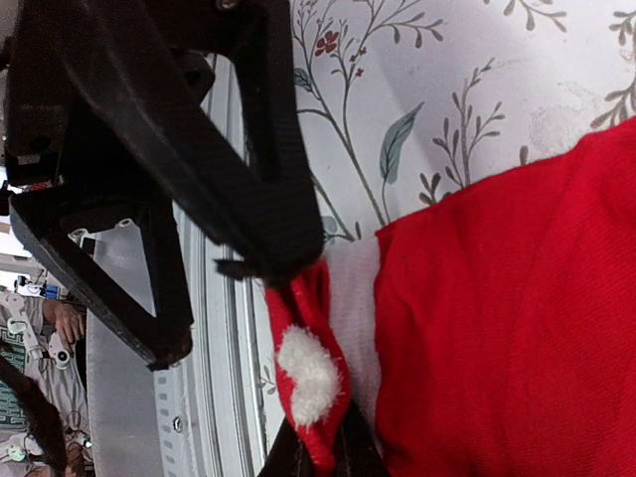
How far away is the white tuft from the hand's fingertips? 0.036 meters
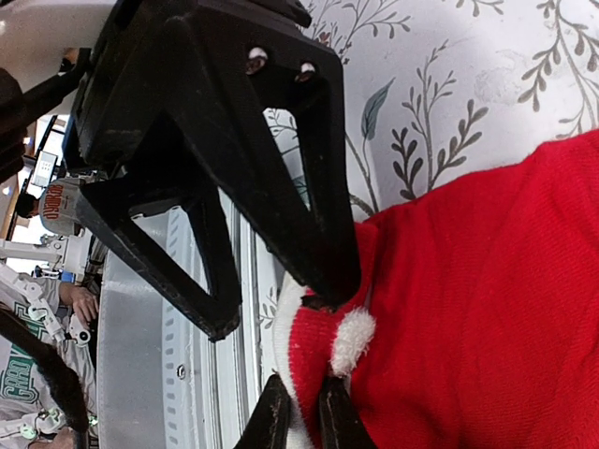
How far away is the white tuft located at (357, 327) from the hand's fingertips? 0.030 meters
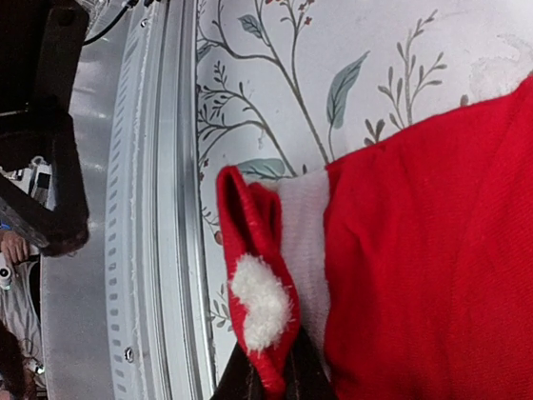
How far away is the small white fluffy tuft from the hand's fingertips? 0.036 meters
